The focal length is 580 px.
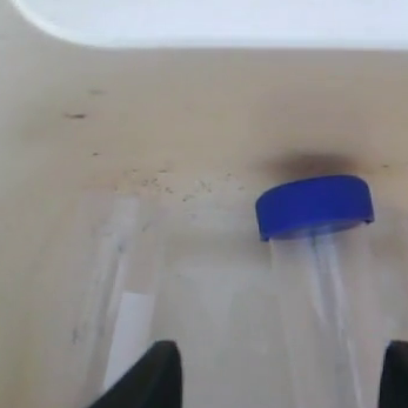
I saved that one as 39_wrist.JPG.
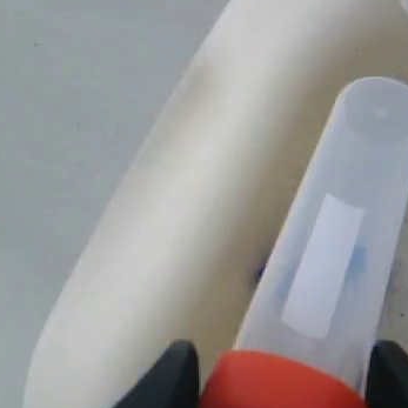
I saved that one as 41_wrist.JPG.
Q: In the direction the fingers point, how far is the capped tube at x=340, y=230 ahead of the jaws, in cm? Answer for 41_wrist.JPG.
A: Around 2.8 centimeters.
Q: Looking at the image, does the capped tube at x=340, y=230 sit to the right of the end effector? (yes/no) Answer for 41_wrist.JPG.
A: Yes.
